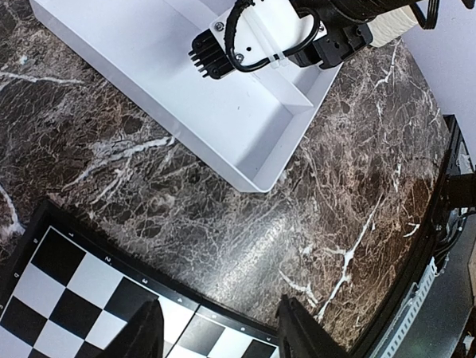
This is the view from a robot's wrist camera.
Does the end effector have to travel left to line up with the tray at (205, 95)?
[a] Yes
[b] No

[a] Yes

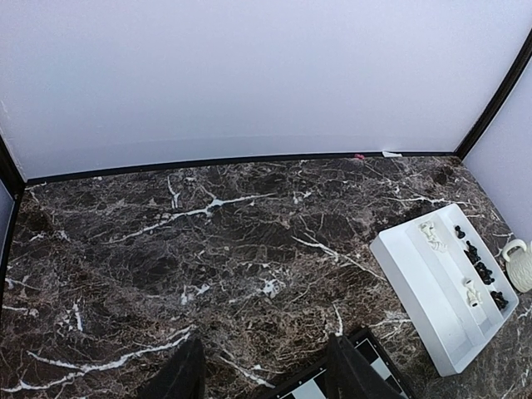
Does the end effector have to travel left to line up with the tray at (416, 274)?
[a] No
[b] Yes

[a] No

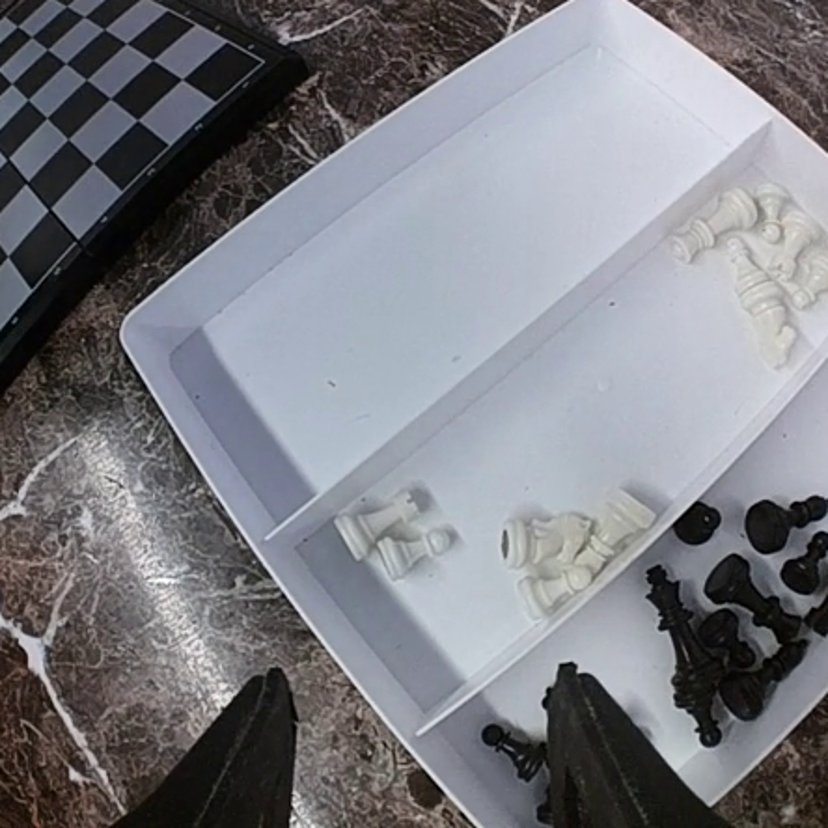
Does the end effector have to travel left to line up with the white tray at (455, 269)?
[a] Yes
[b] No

[b] No

